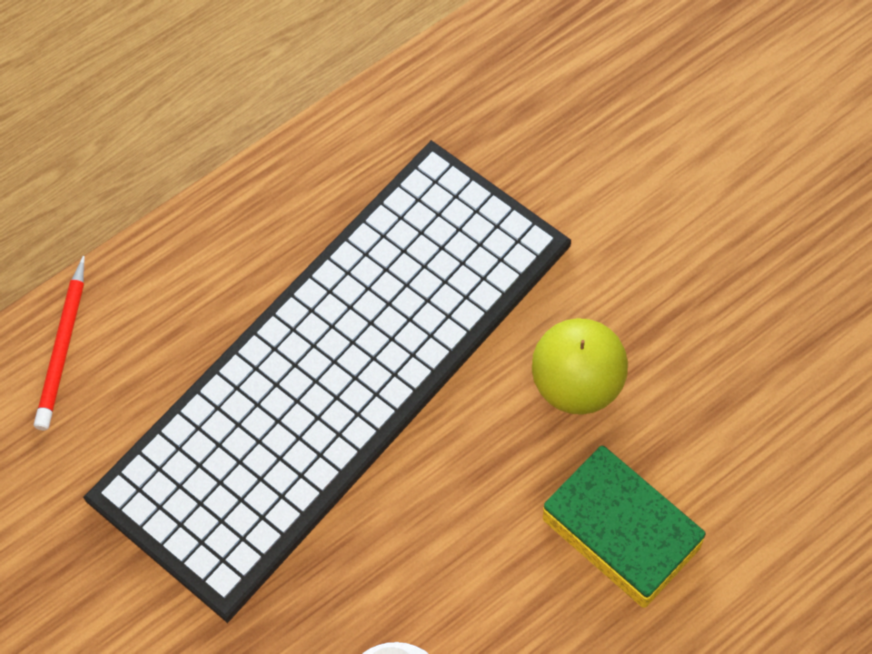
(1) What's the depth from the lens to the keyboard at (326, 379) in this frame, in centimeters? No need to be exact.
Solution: Depth: 119 centimeters.
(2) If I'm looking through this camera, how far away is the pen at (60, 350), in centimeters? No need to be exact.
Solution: Around 121 centimeters.
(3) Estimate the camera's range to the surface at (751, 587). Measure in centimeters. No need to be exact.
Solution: 114 centimeters from the camera.
